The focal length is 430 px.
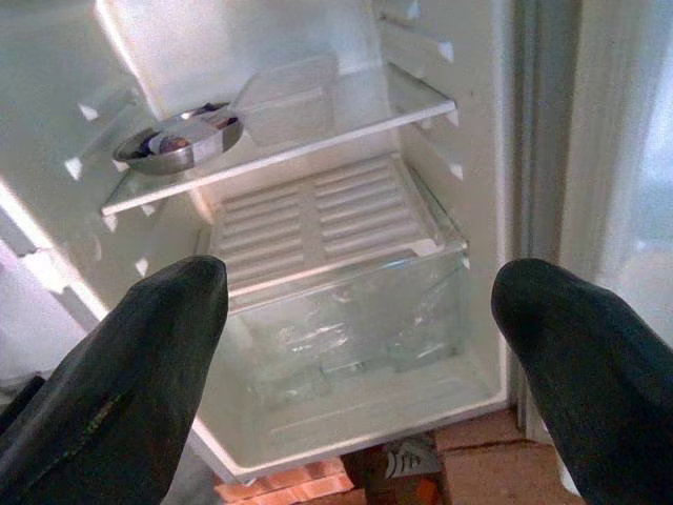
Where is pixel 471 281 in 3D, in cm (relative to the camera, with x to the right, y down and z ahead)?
(16.8, 3.7, 55.8)

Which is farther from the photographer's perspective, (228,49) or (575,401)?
(228,49)

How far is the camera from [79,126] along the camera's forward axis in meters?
0.44

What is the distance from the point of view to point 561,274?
8.4 centimetres

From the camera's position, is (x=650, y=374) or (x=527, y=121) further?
(x=527, y=121)

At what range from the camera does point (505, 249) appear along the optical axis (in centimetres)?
42.9

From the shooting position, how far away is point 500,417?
62.8cm

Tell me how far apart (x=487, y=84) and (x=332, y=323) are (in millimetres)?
380

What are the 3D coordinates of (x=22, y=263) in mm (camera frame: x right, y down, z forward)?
(-261, 9, 349)

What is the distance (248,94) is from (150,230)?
0.20 meters

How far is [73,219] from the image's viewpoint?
0.39 meters

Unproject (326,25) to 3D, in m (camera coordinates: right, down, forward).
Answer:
(-0.021, -0.311, 0.588)

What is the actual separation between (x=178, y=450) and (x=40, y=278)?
362mm

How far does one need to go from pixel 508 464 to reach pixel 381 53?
0.60 m

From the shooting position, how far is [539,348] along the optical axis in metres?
0.08

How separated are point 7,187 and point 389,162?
48.8cm

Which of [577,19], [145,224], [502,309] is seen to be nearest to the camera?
[502,309]

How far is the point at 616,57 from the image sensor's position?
212 mm

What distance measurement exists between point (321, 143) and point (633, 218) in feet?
0.94

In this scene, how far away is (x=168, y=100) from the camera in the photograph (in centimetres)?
60.9

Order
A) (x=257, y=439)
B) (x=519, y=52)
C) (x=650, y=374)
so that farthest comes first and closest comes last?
(x=257, y=439), (x=519, y=52), (x=650, y=374)

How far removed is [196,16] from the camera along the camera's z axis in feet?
1.84

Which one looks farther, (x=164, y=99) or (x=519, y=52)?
(x=164, y=99)
